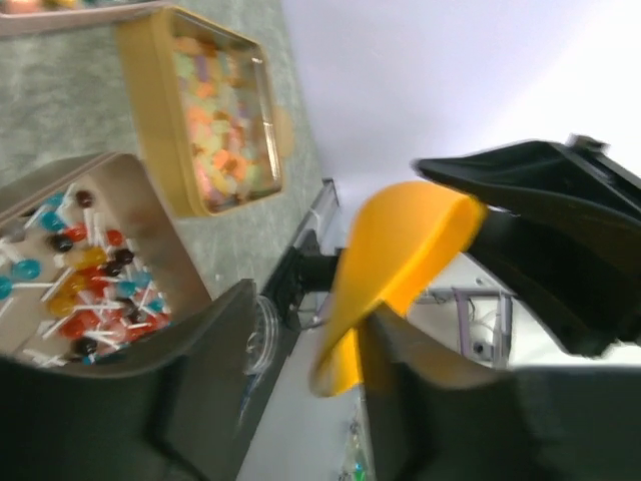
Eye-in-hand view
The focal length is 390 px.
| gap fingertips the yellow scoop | 5 centimetres. |
